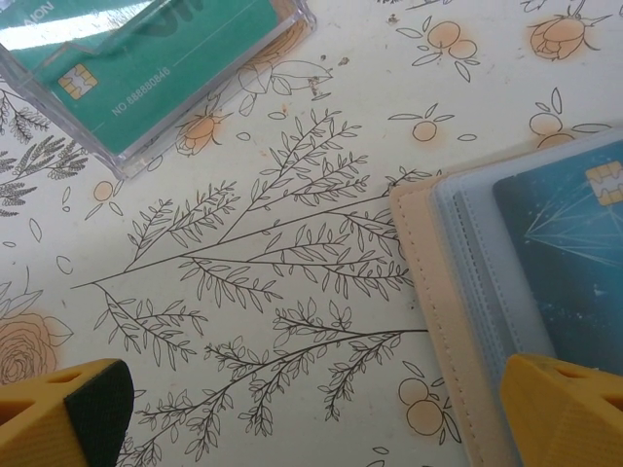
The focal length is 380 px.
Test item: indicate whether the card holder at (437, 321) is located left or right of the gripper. With respect to the fingers, the card holder at (437, 321) is located on the right.
